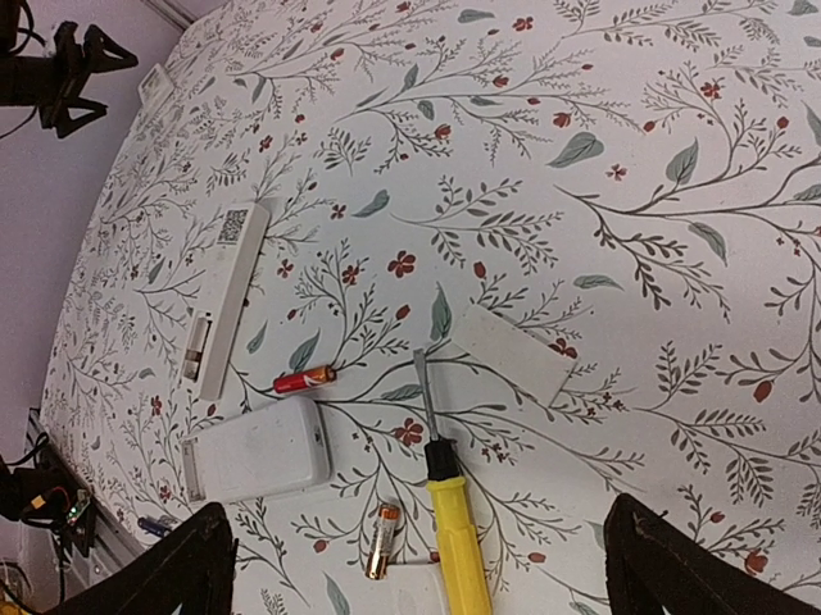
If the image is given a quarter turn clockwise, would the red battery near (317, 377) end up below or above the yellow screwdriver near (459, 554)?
above
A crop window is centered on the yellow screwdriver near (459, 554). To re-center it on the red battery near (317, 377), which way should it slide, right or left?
left
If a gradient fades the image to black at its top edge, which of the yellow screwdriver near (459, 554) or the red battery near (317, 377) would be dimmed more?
the red battery
